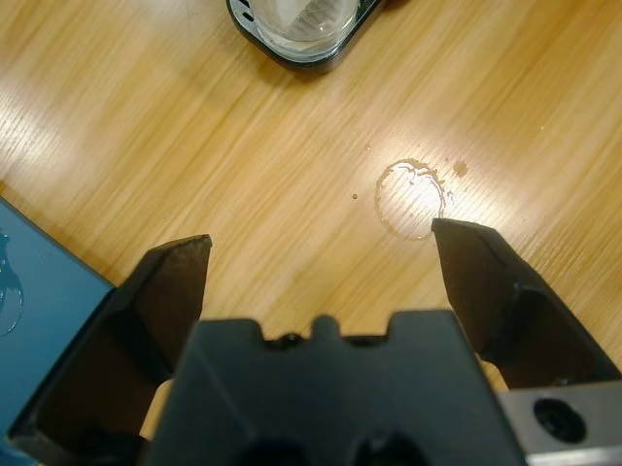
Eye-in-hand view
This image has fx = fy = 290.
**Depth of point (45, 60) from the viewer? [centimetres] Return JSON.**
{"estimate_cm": 20.1}

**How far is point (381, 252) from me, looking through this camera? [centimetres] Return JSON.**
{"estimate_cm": 21.6}

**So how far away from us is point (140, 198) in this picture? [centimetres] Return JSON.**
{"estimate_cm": 20.9}

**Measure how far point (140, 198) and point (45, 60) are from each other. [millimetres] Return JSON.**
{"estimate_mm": 124}

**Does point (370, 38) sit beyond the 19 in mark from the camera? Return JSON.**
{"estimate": false}

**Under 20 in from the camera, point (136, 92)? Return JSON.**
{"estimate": true}

